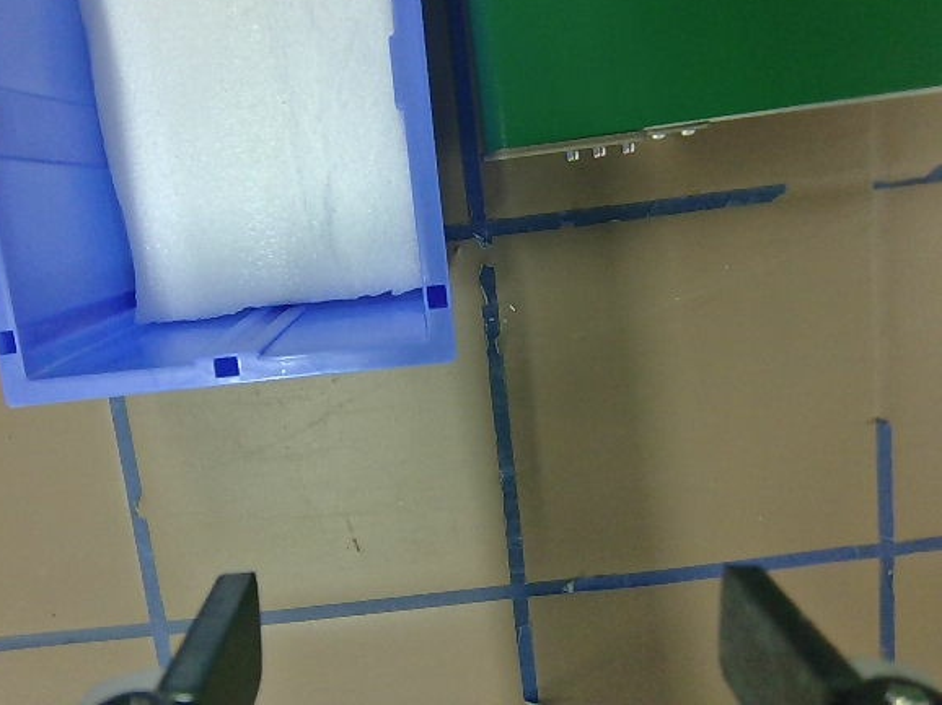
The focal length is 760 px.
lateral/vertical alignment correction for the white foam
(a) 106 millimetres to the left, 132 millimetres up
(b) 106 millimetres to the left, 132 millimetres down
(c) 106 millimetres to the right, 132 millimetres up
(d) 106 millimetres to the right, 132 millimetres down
a
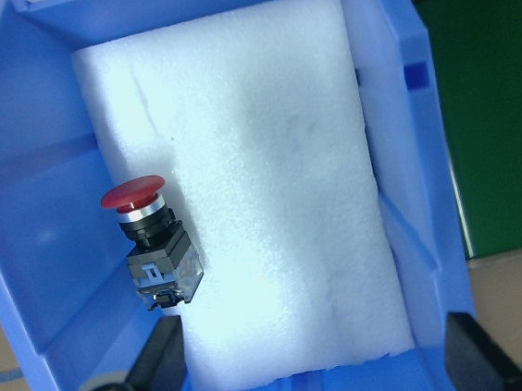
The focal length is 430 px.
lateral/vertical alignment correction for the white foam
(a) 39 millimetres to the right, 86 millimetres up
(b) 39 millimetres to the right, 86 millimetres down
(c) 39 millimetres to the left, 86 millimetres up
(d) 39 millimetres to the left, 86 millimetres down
c
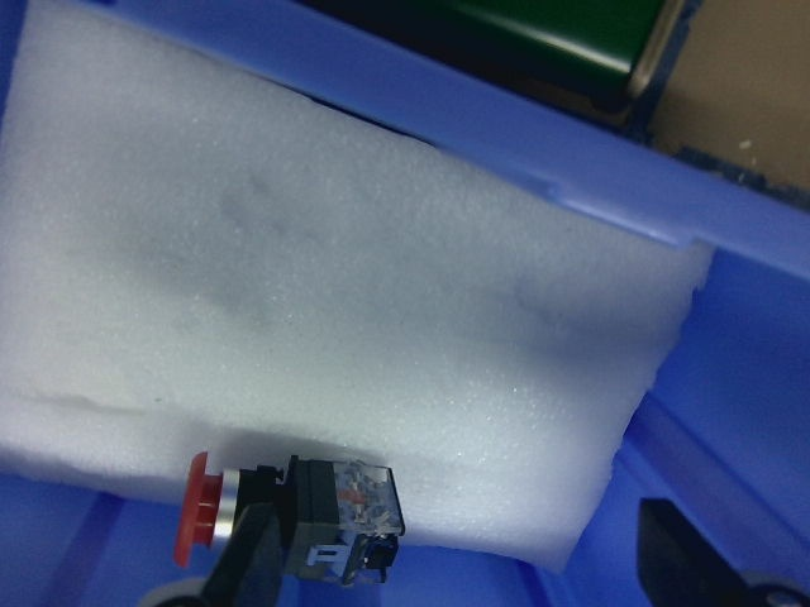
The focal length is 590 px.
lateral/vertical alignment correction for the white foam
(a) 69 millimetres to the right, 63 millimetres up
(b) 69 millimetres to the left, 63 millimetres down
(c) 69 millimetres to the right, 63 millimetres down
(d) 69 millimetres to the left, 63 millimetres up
d
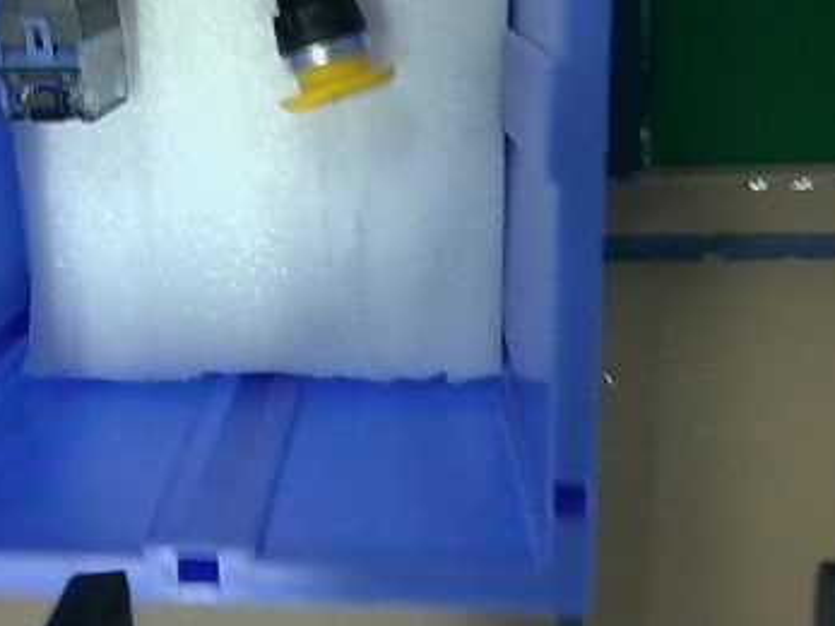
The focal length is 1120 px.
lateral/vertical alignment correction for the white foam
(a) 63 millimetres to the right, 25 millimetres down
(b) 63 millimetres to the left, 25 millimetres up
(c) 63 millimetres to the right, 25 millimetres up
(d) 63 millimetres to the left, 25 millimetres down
b
